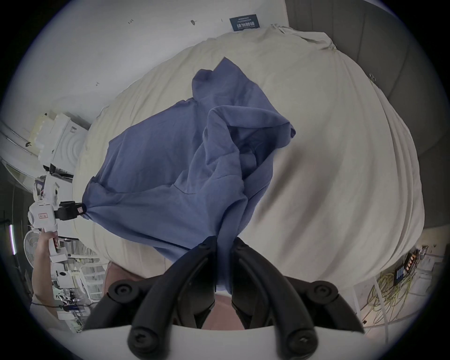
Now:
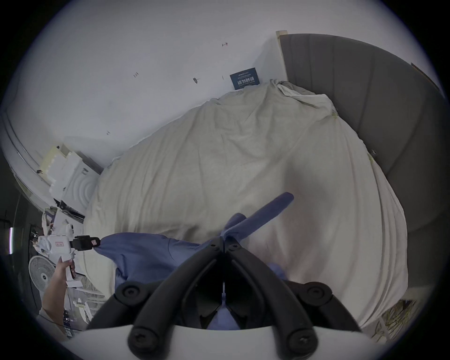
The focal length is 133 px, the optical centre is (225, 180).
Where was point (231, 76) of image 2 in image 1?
[231, 19]
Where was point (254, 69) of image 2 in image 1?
[255, 15]
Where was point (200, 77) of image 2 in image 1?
[198, 20]
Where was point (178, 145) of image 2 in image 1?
[171, 73]
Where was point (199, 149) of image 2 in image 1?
[193, 70]
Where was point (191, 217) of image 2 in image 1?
hidden
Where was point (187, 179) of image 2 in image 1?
[178, 93]
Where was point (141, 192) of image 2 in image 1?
[128, 120]
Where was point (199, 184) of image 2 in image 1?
[190, 93]
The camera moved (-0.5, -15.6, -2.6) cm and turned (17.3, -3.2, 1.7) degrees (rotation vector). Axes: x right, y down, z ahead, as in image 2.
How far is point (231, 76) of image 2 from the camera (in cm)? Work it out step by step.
In image 1: (231, 19)
Lens distortion: too large to triangulate
Depth by eye ≈ 72.1 cm
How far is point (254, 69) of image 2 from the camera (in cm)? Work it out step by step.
In image 1: (255, 15)
Lens distortion: too large to triangulate
Depth by eye ≈ 67.8 cm
